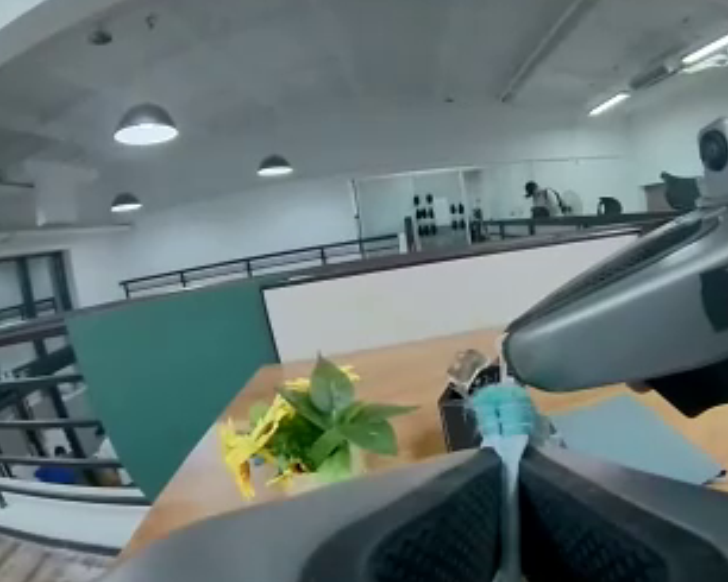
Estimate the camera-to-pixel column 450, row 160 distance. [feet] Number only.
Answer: 17.3
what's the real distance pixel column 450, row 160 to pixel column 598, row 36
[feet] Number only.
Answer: 9.2
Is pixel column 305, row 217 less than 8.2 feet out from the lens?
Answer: no
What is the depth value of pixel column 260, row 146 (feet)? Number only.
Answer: 18.5
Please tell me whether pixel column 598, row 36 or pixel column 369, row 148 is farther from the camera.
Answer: pixel column 369, row 148
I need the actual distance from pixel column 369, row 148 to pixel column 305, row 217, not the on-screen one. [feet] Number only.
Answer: 4.9
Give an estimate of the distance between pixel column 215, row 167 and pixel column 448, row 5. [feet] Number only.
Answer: 14.2
